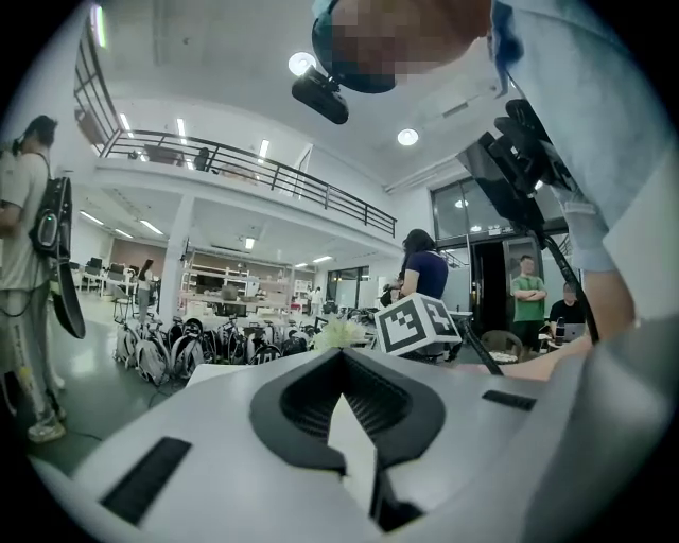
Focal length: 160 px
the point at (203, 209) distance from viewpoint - 2.39 m
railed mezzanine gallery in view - yes
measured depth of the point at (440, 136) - 3.02 m
